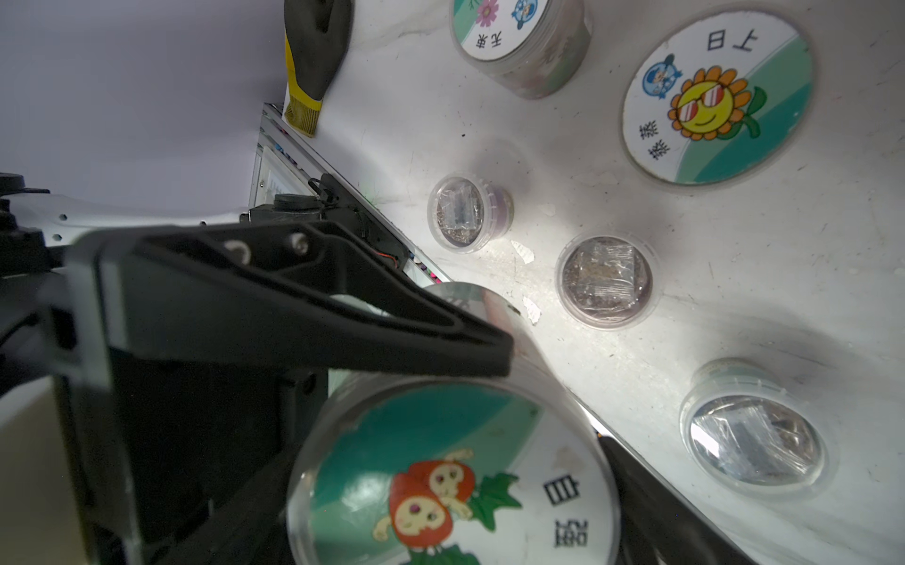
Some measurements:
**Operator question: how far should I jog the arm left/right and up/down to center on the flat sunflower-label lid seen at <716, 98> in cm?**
Adjust 13.4 centimeters right and 9.1 centimeters up.

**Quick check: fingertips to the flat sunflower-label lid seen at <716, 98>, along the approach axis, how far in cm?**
The flat sunflower-label lid seen at <716, 98>: 11.9 centimeters.

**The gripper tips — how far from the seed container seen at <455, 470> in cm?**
approx 2.1 centimeters

